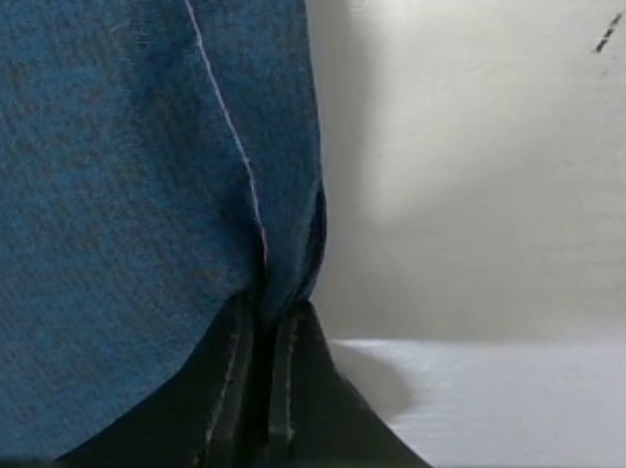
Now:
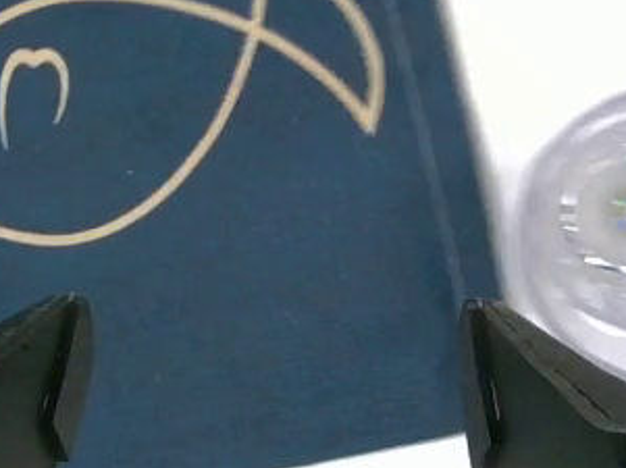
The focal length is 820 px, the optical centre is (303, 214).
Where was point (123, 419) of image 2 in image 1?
out of view
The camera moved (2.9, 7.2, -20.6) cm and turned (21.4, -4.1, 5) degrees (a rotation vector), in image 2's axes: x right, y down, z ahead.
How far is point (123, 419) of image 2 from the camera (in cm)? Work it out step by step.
In image 1: out of view, so can't triangulate
Depth ≈ 35.5 cm
